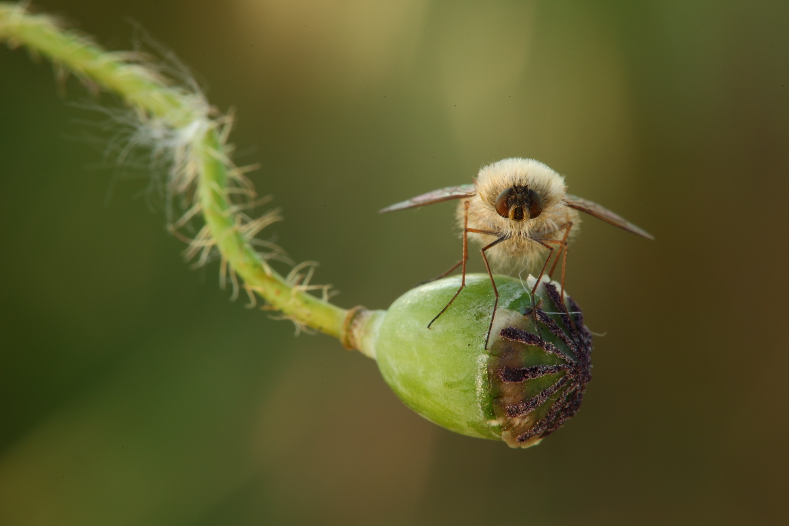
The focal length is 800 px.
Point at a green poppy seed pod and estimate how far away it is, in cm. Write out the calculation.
Location: (480, 375)
Opposite edges: (358, 333), (589, 375)
Size in the image = sqrt((589 - 358)^2 + (375 - 333)^2) = 235 px
Physical size: about 1.5 cm
Depth = focal length * physical size / size in the image = 800 * 1.5 / 235 = 5.1 cm
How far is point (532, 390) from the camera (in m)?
0.05
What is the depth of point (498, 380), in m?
0.05
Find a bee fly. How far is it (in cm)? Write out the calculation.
Location: (515, 219)
Opposite edges: (382, 212), (647, 233)
Size in the image = sqrt((647 - 382)^2 + (233 - 212)^2) = 266 px
Physical size: about 1.7 cm
Depth = focal length * physical size / size in the image = 800 * 1.7 / 266 = 5.1 cm
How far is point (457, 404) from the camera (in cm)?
5.0
